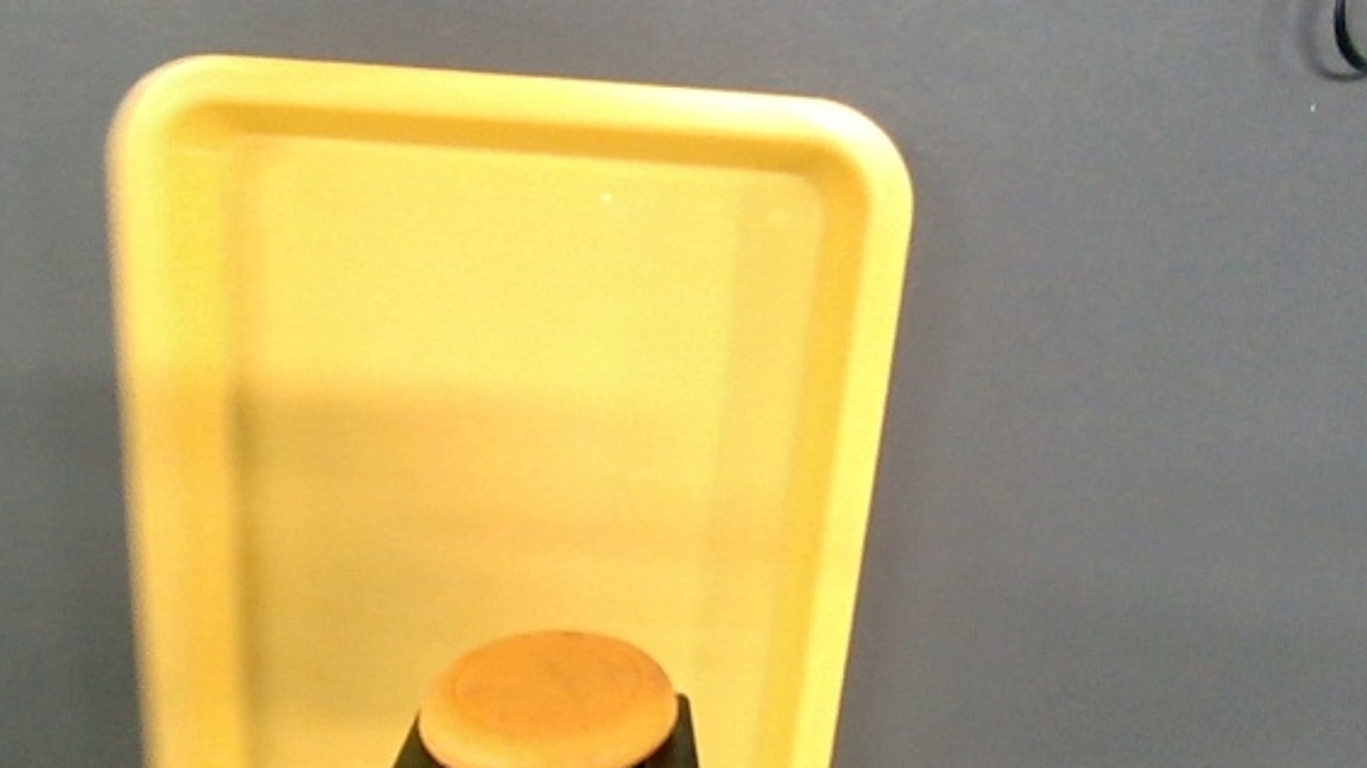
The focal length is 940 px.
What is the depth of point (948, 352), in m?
0.344
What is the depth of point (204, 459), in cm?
35.1
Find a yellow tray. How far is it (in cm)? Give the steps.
Location: (490, 354)
Edges: (126, 444), (869, 494)
Span in the image = sqrt((869 - 126)^2 + (494 - 444)^2) = 745 px
Physical span ≈ 26.7 cm
Distance from the camera = focal length * physical span / span in the image = 940 * 26.7 / 745 = 33.7 cm
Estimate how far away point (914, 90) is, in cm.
32.1
